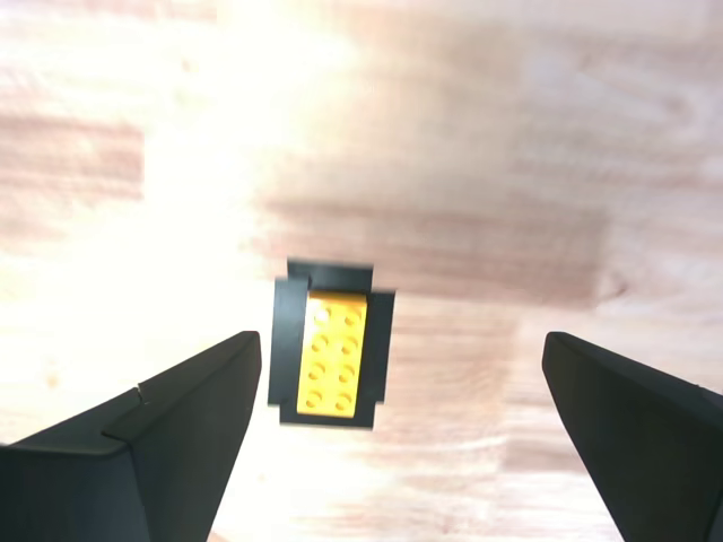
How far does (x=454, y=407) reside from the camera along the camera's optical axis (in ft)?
0.905

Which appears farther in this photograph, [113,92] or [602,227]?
[602,227]

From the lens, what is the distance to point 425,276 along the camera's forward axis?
0.261 m

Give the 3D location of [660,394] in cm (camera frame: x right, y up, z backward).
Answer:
(4.8, -2.0, -7.2)

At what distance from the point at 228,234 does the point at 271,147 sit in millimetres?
54

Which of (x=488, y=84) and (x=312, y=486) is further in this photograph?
(x=312, y=486)

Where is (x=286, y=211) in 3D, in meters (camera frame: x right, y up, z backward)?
(-0.046, 0.033, -0.250)

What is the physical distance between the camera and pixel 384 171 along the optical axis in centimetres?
24.9

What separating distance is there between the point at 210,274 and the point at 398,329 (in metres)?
0.113

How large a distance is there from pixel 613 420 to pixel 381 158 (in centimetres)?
19.3

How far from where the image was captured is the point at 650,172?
25.8 centimetres

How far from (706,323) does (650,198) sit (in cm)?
9.0

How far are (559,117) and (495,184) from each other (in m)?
0.051

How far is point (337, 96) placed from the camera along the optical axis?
0.241 metres

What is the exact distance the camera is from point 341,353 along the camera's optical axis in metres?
0.243

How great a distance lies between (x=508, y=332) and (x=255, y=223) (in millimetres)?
163

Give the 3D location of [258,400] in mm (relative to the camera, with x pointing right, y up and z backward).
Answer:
(-67, -78, -268)

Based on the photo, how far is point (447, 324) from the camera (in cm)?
26.7

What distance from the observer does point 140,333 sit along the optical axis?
0.257 meters

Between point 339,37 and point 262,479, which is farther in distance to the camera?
point 262,479

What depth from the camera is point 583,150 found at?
9.99 inches
